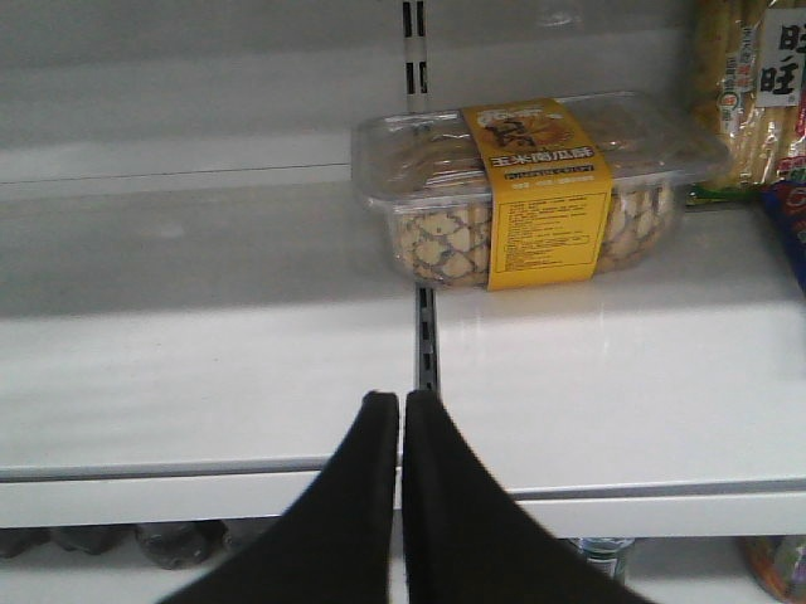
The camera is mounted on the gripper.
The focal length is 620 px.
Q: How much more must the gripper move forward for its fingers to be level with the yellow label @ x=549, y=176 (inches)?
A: roughly 10.9 in
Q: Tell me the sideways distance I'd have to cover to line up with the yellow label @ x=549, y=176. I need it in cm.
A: right by 9.3 cm
